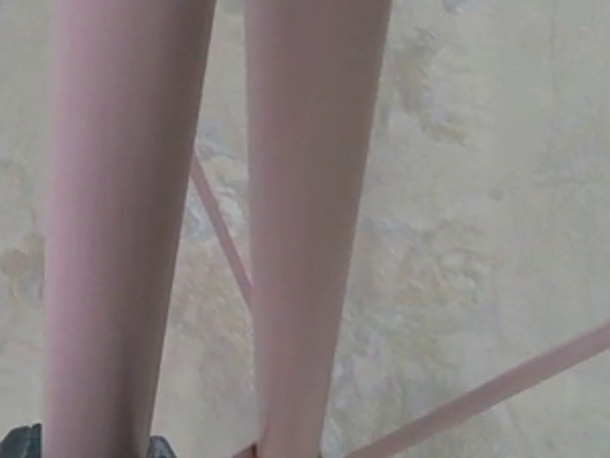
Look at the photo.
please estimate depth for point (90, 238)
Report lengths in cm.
8.3 cm
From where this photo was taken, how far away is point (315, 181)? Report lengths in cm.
14.4 cm
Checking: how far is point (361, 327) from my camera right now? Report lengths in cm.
34.4 cm
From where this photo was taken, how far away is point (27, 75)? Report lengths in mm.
433 mm
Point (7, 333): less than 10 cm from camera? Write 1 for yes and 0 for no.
0
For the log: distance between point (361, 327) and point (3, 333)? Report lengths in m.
0.145 m
